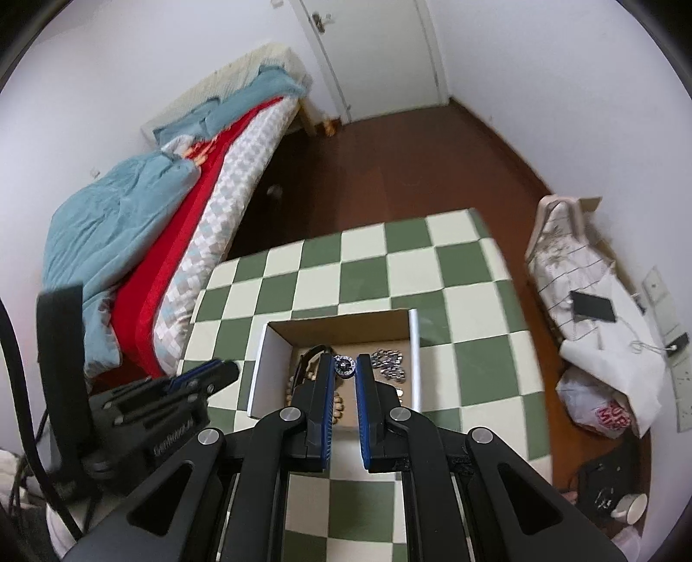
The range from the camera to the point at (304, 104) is 169.8 cm.
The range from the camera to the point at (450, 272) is 35.7 cm.
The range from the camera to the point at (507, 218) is 91.5 cm.
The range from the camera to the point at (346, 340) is 33.4 cm.
